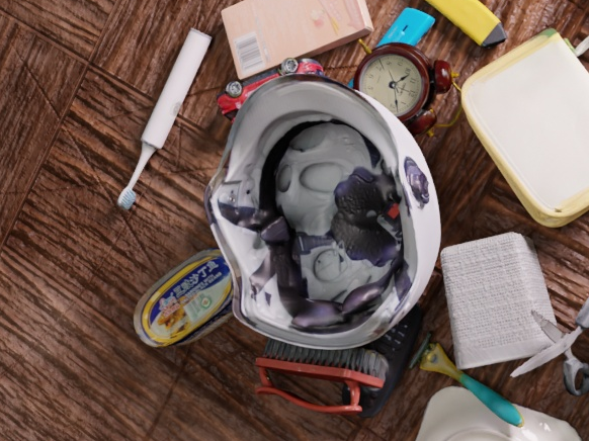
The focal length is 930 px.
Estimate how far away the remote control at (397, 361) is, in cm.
94.7
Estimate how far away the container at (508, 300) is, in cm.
87.7
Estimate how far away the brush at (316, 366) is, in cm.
94.3
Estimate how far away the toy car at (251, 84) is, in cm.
99.3
